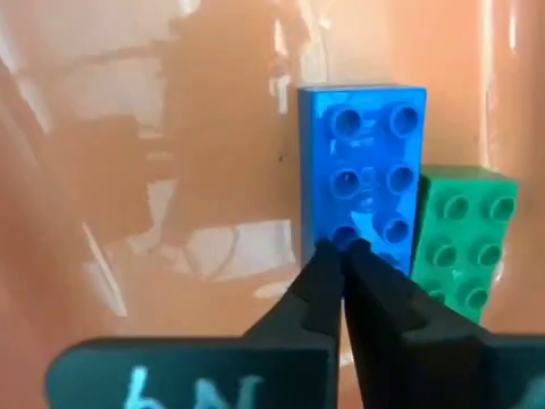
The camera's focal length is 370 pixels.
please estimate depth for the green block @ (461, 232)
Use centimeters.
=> Approximately 11.8 cm.
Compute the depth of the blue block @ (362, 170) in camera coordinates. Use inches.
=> Somewhere near 4.1 in.
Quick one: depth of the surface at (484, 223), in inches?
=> Maybe 4.6 in.
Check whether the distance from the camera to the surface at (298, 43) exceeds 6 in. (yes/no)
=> no
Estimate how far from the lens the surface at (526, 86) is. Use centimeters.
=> I'd estimate 12.1 cm.
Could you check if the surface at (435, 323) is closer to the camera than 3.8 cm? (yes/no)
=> no
